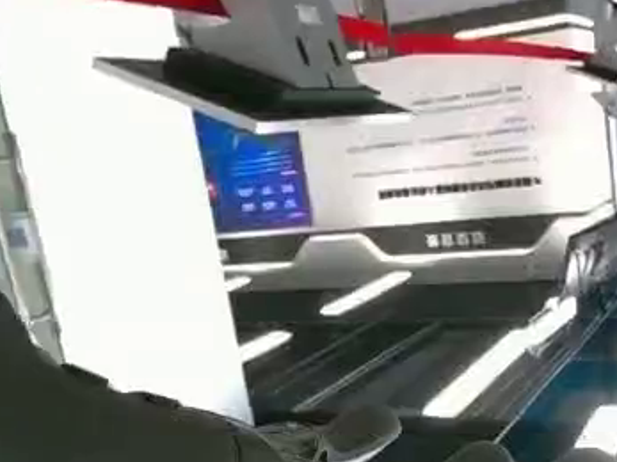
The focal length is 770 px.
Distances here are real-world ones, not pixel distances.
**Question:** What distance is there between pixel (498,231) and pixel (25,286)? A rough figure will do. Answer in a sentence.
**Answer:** It comes to 5.3m.

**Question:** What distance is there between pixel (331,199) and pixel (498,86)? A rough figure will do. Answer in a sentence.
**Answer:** It comes to 2.3m.

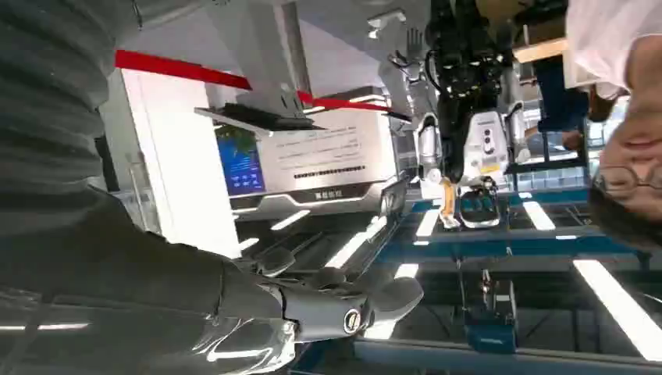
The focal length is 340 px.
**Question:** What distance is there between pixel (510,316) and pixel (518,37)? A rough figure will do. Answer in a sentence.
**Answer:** It comes to 1.8m.

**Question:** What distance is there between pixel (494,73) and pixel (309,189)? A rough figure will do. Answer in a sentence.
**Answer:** It comes to 6.5m.

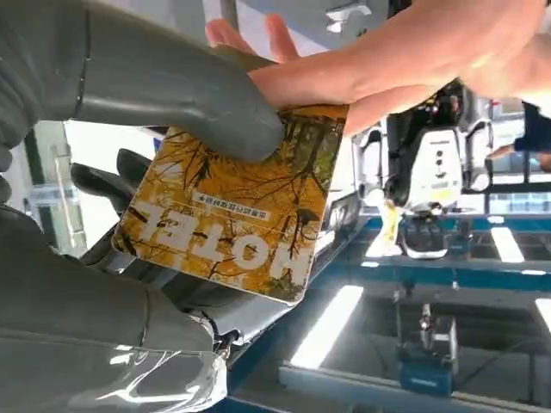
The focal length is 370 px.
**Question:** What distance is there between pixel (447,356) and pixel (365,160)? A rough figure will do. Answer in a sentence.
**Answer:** It comes to 1.1m.

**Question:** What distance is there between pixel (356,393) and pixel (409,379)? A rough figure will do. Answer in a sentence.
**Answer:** It comes to 0.4m.

